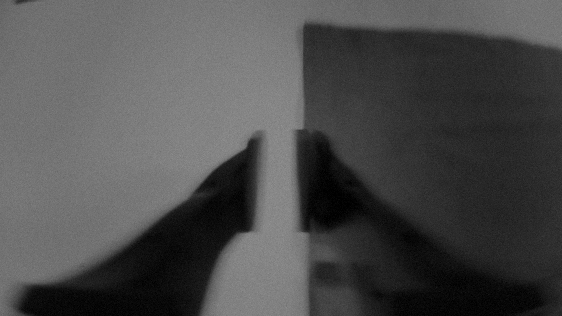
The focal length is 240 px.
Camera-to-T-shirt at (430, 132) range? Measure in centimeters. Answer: Somewhere near 20.4 cm.
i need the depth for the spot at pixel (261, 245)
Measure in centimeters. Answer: It's roughly 19.6 cm from the lens.
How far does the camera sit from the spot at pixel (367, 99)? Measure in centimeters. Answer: Around 21.1 cm.
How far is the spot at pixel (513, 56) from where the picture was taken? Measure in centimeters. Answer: It's roughly 21.0 cm from the lens.
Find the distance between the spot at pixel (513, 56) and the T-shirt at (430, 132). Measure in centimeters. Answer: Close to 10.6 cm.
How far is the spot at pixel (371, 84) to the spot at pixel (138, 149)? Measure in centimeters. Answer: roughly 22.1 cm
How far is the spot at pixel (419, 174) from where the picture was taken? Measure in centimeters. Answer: Depth: 19.7 cm.
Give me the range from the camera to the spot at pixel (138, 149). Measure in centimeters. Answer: Depth: 22.1 cm.
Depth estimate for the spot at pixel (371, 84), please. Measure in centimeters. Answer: Somewhere near 21.3 cm.
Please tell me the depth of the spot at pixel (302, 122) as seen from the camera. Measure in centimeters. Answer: 21.1 cm, roughly.
